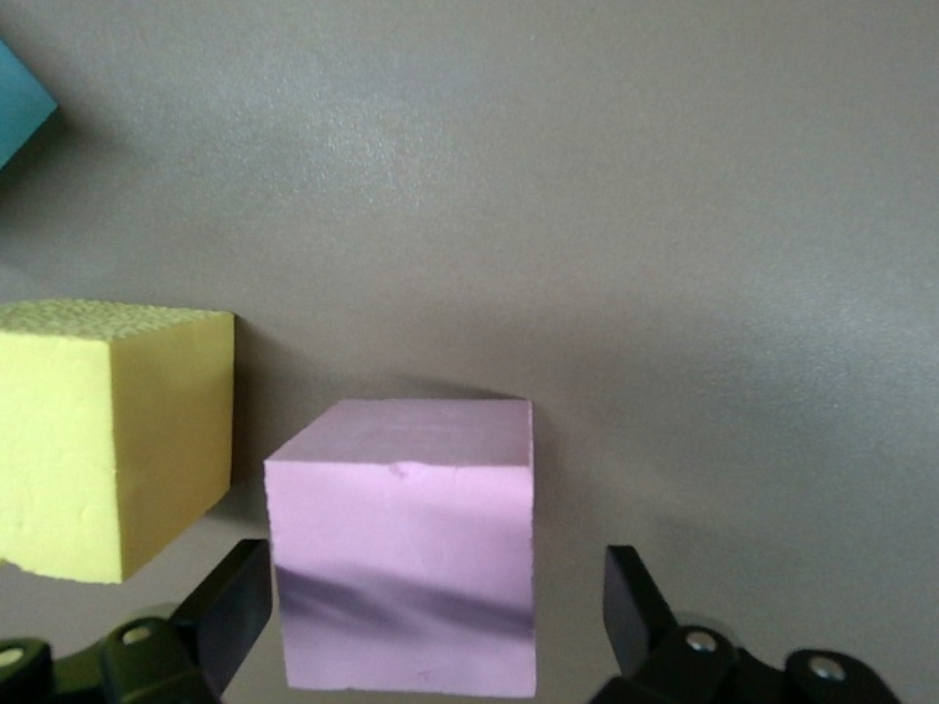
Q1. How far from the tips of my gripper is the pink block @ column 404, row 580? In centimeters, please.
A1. It measures 3.4 cm.

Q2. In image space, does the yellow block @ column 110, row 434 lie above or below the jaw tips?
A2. In the picture, the yellow block @ column 110, row 434 is above the jaw tips.

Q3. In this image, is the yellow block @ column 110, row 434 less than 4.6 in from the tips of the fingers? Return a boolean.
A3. True

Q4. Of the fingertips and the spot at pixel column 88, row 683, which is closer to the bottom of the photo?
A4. The spot at pixel column 88, row 683 is closer to the bottom edge than the fingertips.

